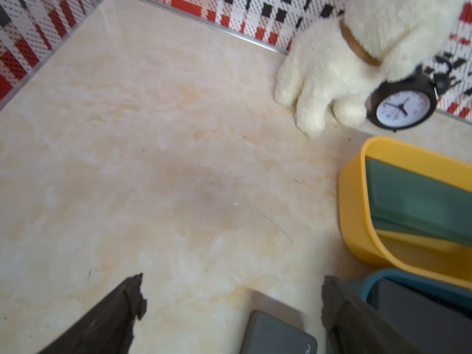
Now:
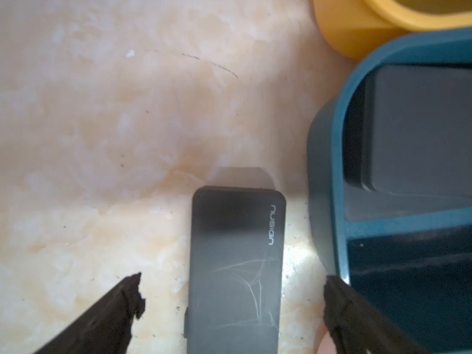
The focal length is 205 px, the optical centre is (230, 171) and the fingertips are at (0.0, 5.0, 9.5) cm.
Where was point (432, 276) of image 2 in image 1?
out of view
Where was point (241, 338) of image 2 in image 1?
out of view
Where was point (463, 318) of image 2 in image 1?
out of view
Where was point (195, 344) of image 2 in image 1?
out of view
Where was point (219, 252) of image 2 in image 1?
out of view
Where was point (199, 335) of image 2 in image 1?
out of view
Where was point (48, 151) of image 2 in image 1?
[162, 240]
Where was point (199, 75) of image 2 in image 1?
[270, 231]
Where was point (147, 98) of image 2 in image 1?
[236, 232]
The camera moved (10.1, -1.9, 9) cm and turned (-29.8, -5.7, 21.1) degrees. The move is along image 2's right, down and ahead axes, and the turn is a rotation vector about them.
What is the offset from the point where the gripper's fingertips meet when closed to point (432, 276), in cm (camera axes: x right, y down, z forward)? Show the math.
Same point in image 1: out of view, so can't triangulate
Depth ≈ 16.8 cm
Right of the camera ≈ 16.6 cm
Down from the camera ≈ 8.1 cm
Offset = (right, down, depth) - fingertips = (16.6, 8.1, 16.8) - (0.0, 5.0, 9.5) = (16.6, 3.1, 7.3) cm
Between the fingers? no
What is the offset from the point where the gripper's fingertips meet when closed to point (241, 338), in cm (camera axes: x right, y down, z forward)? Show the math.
Same point in image 1: out of view, so can't triangulate
Depth ≈ 14.9 cm
Right of the camera ≈ 0.8 cm
Down from the camera ≈ 11.4 cm
Offset = (right, down, depth) - fingertips = (0.8, 11.4, 14.9) - (0.0, 5.0, 9.5) = (0.8, 6.4, 5.4) cm
Between the fingers? no
